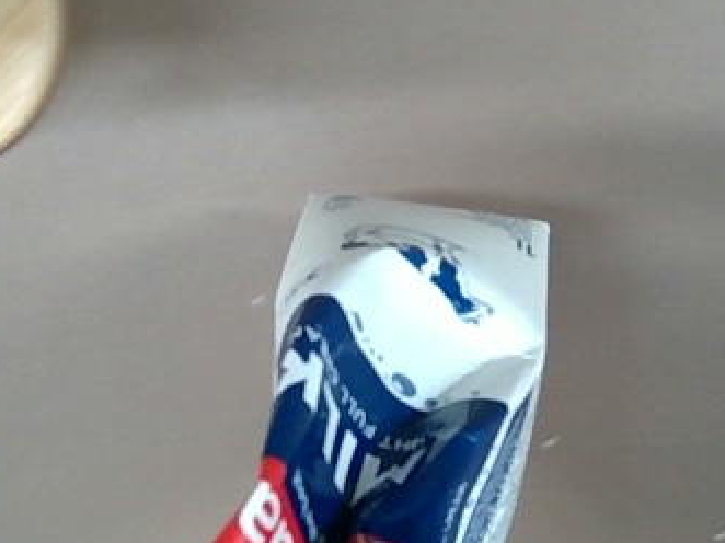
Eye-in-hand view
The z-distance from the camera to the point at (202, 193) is 33.6 cm.
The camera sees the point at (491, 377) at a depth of 14.2 cm.
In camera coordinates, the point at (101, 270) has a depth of 34.3 cm.
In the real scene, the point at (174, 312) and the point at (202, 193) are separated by 4.9 cm, point to point.
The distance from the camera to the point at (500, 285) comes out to 15.1 cm.
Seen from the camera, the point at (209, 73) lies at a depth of 32.8 cm.
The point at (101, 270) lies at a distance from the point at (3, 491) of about 10.8 cm.
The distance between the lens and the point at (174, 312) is 34.4 cm.
